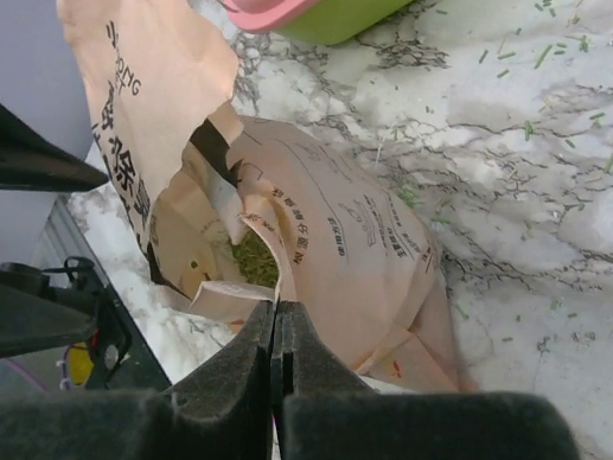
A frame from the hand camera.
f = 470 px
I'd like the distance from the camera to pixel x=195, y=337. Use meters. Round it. roughly 0.46 meters
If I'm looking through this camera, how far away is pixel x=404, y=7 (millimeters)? roughly 376 millimeters
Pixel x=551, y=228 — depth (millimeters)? roughly 268 millimeters
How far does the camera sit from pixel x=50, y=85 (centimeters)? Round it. roughly 72 centimeters
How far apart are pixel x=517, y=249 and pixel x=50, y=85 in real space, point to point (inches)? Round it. roughly 28 inches
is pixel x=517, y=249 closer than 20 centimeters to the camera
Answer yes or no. no
